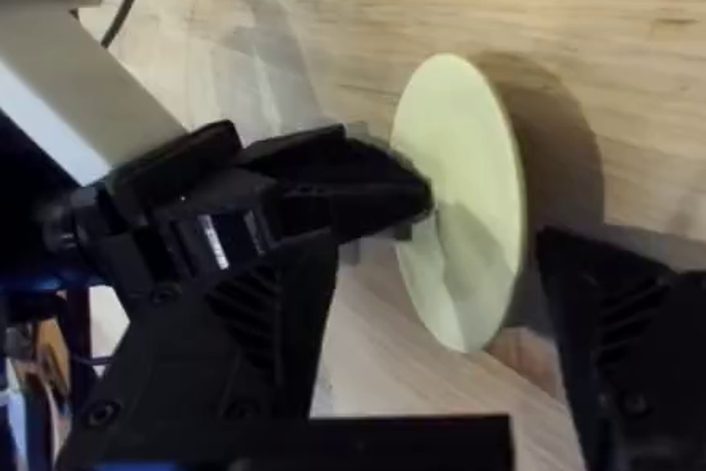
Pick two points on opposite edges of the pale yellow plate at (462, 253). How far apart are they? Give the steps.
Real size ≈ 11.0 cm
Edge pixels: (451, 54), (468, 350)
Size in the image = √((468 - 451)² + (350 - 54)²) = 296 px
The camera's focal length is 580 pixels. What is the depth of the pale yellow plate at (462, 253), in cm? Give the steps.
Distance = focal length × real size / size in the image = 580 × 11.0 / 296 = 21.6 cm
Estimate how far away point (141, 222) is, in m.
0.228
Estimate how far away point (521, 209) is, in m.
0.182
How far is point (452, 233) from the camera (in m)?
0.230
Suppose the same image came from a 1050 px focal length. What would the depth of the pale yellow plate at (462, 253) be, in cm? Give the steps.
Distance = focal length × real size / size in the image = 1050 × 11.0 / 296 = 39.0 cm
